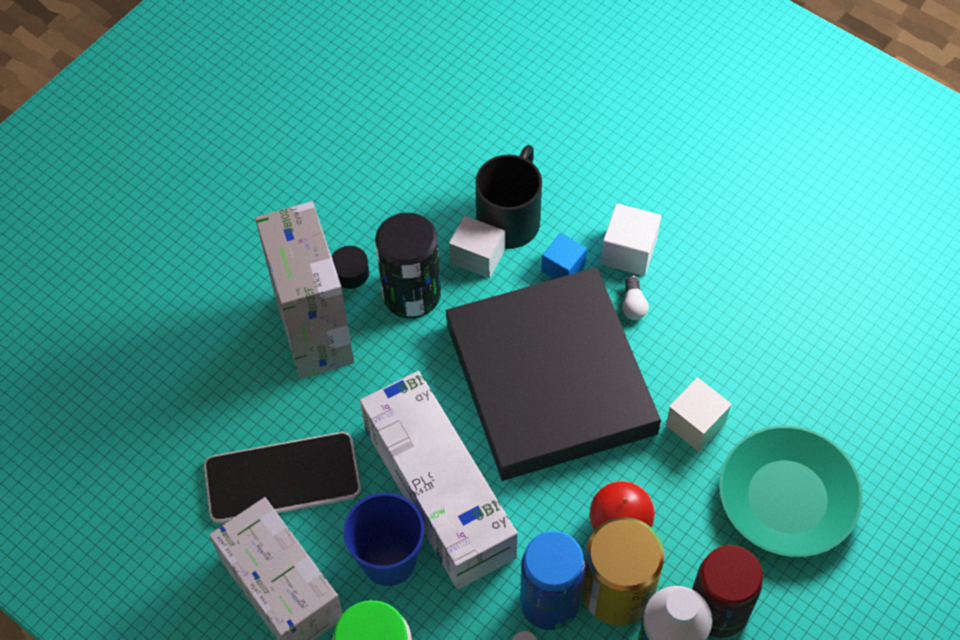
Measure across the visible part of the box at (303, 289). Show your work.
True size ~ 6.5 cm
Edges: (275, 298), (338, 280)
Size in pixels = sqrt((338 - 275)**2 + (298 - 280)**2) = 66 px
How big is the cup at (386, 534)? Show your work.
True size ~ 8.6 cm
Edges: (361, 500), (413, 570)
Size in pixels = sqrt((413 - 361)**2 + (570 - 500)**2) = 87 px
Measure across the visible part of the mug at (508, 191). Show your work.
True size ~ 10.6 cm
Edges: (508, 154), (508, 248)
Size in pixels = 248 - 154 = 94 px
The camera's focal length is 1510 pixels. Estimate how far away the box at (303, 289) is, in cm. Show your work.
Distance from the camera = focal length * true size / size in pixels = 1510 * 6.5 / 66 = 148.7 cm
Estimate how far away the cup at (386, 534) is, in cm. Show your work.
Distance from the camera = focal length * true size / size in pixels = 1510 * 8.6 / 87 = 149.3 cm
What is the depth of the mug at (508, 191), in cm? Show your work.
Distance from the camera = focal length * true size / size in pixels = 1510 * 10.6 / 94 = 170.3 cm
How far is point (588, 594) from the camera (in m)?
1.48
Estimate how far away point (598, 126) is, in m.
1.81
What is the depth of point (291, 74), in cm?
185.4
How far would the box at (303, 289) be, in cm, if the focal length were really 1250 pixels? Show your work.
Distance from the camera = focal length * true size / size in pixels = 1250 * 6.5 / 66 = 123.1 cm
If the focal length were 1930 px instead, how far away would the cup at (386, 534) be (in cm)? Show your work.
Distance from the camera = focal length * true size / size in pixels = 1930 * 8.6 / 87 = 190.8 cm
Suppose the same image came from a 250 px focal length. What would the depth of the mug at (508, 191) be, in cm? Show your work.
Distance from the camera = focal length * true size / size in pixels = 250 * 10.6 / 94 = 28.2 cm
